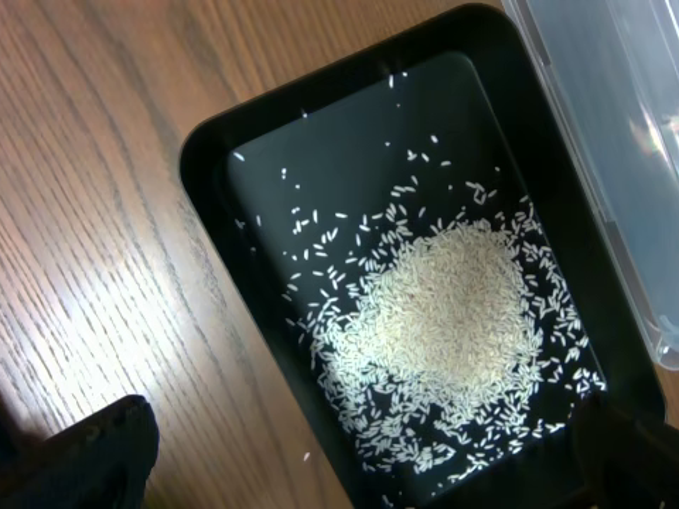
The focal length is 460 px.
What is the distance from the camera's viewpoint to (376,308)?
0.884 feet

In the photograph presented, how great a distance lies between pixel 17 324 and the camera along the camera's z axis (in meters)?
0.258

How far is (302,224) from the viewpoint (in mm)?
262

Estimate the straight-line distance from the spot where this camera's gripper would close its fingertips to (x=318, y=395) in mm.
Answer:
184

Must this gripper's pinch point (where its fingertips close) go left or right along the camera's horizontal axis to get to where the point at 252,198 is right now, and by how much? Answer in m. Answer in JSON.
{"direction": "left", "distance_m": 0.052}

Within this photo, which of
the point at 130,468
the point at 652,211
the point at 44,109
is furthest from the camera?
the point at 652,211

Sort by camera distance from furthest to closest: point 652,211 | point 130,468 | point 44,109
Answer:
point 652,211, point 44,109, point 130,468

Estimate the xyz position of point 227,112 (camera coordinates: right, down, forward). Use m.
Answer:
(-0.055, -0.070, 0.230)

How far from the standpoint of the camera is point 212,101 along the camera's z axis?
0.836 feet

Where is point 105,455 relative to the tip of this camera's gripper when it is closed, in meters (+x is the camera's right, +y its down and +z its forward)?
(-0.045, 0.001, -0.013)

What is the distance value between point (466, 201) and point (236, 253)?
0.446ft

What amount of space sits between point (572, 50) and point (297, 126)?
0.559ft

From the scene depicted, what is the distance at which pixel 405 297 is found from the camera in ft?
0.887

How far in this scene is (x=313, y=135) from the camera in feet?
0.846

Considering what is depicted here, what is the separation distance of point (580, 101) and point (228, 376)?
0.267m

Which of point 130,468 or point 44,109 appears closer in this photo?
point 130,468

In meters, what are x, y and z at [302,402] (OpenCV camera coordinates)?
(-0.021, 0.085, 0.264)

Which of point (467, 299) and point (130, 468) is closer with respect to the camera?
point (130, 468)

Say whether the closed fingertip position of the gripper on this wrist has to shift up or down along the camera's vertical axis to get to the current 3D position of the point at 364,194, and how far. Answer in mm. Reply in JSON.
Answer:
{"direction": "up", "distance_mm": 68}

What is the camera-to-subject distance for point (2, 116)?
0.815ft

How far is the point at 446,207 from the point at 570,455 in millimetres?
179

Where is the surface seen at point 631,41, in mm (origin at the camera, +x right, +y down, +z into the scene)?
(179, -130, 271)

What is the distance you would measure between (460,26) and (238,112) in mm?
125

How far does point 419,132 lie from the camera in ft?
0.866

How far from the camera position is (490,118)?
0.878ft

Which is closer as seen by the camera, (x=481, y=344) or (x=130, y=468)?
(x=130, y=468)

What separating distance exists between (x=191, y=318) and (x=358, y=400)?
0.108m
